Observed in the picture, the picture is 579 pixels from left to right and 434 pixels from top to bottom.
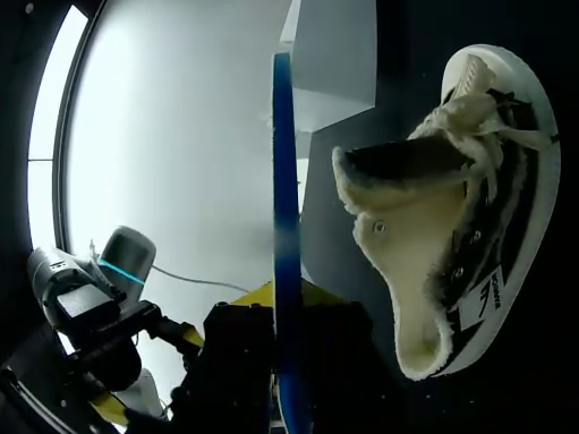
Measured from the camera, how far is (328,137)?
54.5cm

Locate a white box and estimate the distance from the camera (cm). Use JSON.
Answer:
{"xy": [334, 41], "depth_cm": 29.6}

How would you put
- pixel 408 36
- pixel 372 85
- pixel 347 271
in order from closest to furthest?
1. pixel 408 36
2. pixel 372 85
3. pixel 347 271

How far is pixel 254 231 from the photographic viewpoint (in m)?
1.616

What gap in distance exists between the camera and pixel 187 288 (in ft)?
5.100

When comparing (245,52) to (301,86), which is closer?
(301,86)

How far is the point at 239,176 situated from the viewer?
151.4 centimetres

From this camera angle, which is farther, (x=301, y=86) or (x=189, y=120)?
(x=189, y=120)

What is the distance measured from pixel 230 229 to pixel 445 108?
157.2 cm

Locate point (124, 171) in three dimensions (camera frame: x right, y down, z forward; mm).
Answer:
(-1163, -292, 1363)

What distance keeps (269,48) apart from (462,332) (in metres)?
1.732

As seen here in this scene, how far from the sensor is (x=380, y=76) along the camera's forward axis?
1.012 ft

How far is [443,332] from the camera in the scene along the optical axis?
0.333 feet

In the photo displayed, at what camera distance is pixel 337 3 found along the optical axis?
10.96 inches

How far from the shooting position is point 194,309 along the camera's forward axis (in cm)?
160.7

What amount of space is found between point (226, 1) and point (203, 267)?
1.978 m

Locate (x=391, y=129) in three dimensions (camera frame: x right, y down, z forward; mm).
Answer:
(140, -117, 290)

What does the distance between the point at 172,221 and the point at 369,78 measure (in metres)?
1.520
